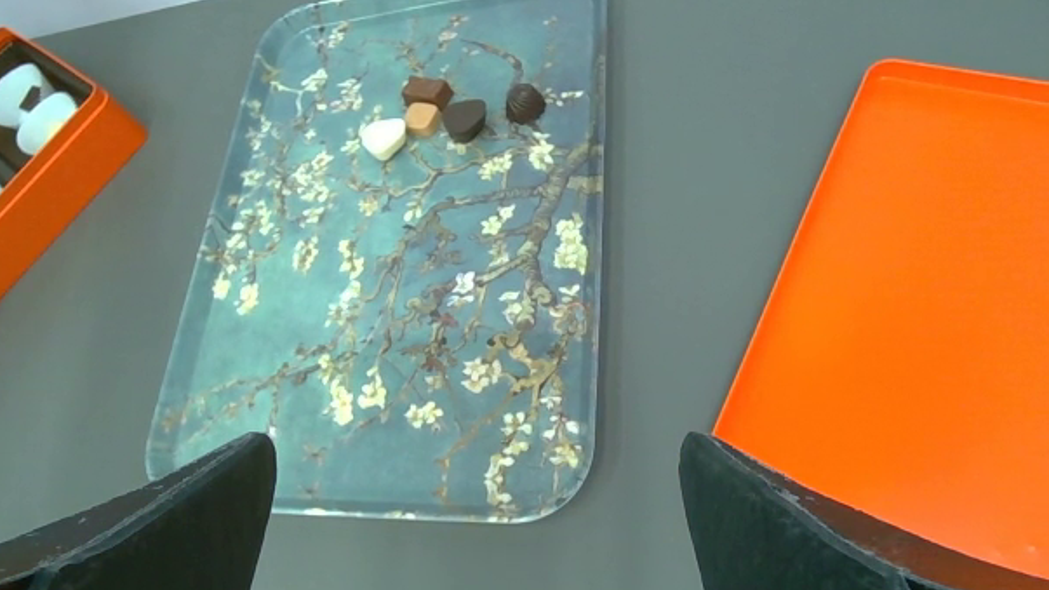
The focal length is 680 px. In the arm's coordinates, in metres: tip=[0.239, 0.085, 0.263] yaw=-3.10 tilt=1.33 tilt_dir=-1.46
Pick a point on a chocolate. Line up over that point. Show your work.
Chocolate: at (449, 110)
Spot straight below the gripper: (607, 587)
Error right in the picture: about -0.088 m
Error up in the picture: about 0.337 m
Picture right, in the arm's axes = (cos(yaw), sin(yaw)) = (cos(-3.10), sin(-3.10)) = (-0.999, -0.042)
Picture up, in the arm's axes = (-sin(yaw), cos(yaw)) = (0.042, -0.999)
Move = error right * picture right + error up * picture up = -0.088 * (-0.999, -0.042) + 0.337 * (0.042, -0.999) = (0.102, -0.333) m
Target = tip + move = (0.239, 0.085) + (0.102, -0.333) = (0.341, -0.248) m
Distance to move = sqrt(0.102^2 + (-0.333)^2) = 0.348 m
Already lined up (within 0.02 m)? 0.348 >= 0.02, so no
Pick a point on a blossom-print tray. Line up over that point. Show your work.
Blossom-print tray: at (406, 331)
Spot straight below the gripper: (607, 587)
Error right in the picture: about -0.122 m
Error up in the picture: about 0.167 m
Picture right, in the arm's axes = (cos(yaw), sin(yaw)) = (cos(-3.10), sin(-3.10)) = (-0.999, -0.042)
Picture up, in the arm's axes = (-sin(yaw), cos(yaw)) = (0.042, -0.999)
Move = error right * picture right + error up * picture up = -0.122 * (-0.999, -0.042) + 0.167 * (0.042, -0.999) = (0.129, -0.162) m
Target = tip + move = (0.239, 0.085) + (0.129, -0.162) = (0.368, -0.077) m
Distance to move = sqrt(0.129^2 + (-0.162)^2) = 0.207 m
Already lined up (within 0.02 m)? 0.207 >= 0.02, so no
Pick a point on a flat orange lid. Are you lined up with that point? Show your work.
Flat orange lid: at (910, 314)
Spot straight below the gripper: (607, 587)
Error right in the picture: about 0.181 m
Error up in the picture: about 0.138 m
Picture right, in the arm's axes = (cos(yaw), sin(yaw)) = (cos(-3.10), sin(-3.10)) = (-0.999, -0.042)
Picture up, in the arm's axes = (-sin(yaw), cos(yaw)) = (0.042, -0.999)
Move = error right * picture right + error up * picture up = 0.181 * (-0.999, -0.042) + 0.138 * (0.042, -0.999) = (-0.175, -0.145) m
Target = tip + move = (0.239, 0.085) + (-0.175, -0.145) = (0.064, -0.060) m
Distance to move = sqrt((-0.175)^2 + (-0.145)^2) = 0.227 m
Lined up (within 0.02 m)? 0.227 >= 0.02, so no
